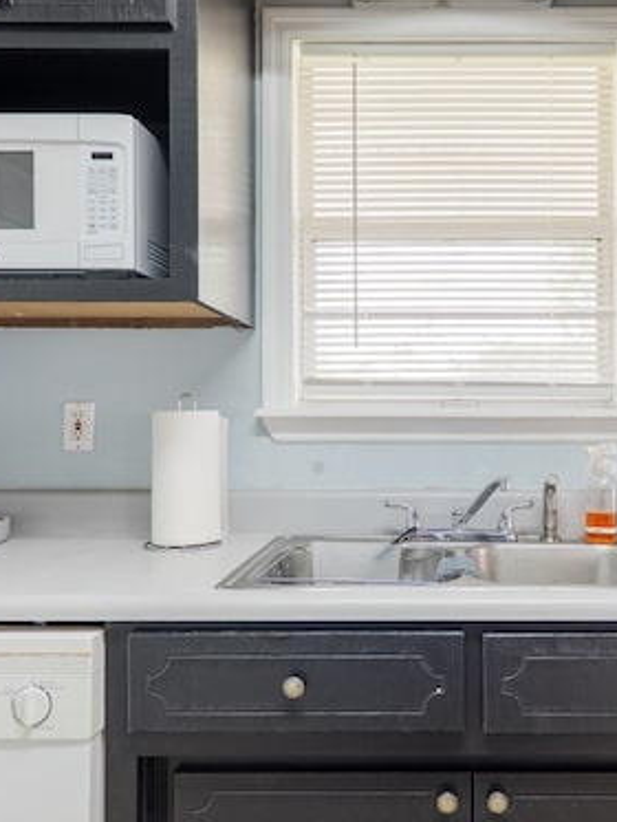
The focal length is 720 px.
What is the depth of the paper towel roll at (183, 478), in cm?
160.4
